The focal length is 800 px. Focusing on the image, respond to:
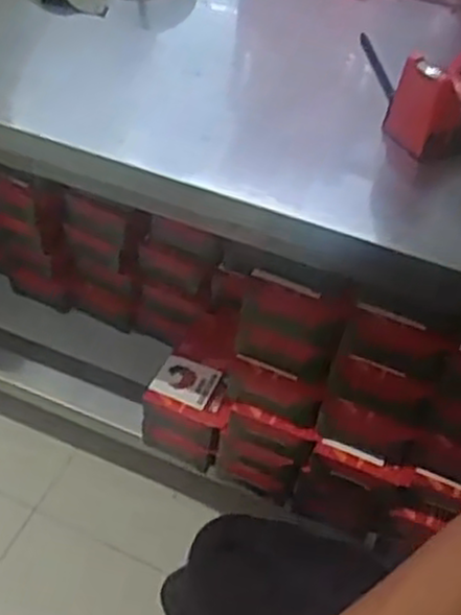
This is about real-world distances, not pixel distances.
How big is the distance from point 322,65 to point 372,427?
1.397ft

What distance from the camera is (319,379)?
0.968m

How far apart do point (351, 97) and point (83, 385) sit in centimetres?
67.7

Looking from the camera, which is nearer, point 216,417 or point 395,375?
point 395,375

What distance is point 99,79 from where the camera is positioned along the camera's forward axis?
80.9 centimetres

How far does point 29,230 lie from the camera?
123.3cm

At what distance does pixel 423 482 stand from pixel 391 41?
1.726ft

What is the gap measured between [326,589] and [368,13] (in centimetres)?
65.3

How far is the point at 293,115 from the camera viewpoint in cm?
80.2

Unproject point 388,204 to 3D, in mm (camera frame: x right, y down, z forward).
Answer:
(141, -92, 713)

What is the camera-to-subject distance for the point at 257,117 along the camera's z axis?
80.0cm

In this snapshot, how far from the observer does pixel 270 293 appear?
0.900 m

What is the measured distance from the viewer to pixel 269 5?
0.909m

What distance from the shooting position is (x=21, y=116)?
2.489ft

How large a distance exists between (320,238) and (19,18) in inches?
16.44

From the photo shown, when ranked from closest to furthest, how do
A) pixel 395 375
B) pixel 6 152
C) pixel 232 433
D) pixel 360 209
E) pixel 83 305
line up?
pixel 360 209 < pixel 6 152 < pixel 395 375 < pixel 232 433 < pixel 83 305

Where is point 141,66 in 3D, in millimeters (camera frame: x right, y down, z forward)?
(-94, -254, 837)

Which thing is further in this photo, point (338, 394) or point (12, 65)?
point (338, 394)

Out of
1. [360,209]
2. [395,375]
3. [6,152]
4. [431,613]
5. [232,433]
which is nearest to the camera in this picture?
[431,613]

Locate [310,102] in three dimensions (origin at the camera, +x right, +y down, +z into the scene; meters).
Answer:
(0.083, -0.212, 0.824)

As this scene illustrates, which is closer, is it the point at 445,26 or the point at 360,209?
the point at 360,209

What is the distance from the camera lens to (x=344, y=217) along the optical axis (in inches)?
27.14

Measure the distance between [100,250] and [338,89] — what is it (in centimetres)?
53.8
